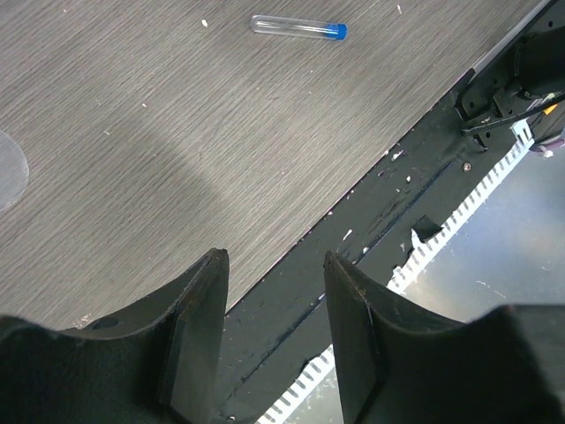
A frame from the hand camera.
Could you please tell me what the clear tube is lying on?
A greyish wood-grain surface

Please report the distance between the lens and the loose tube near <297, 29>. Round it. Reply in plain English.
Estimated at 12 inches.

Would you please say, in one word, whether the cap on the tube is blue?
Yes

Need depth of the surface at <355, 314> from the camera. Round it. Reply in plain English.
3 inches, roughly.

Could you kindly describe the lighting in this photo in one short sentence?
The lighting is fairly even, with a soft shadow on the surface.

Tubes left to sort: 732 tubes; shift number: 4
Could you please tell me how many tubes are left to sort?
732 tubes

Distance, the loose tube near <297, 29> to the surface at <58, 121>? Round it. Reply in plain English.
I'd say 8 inches.

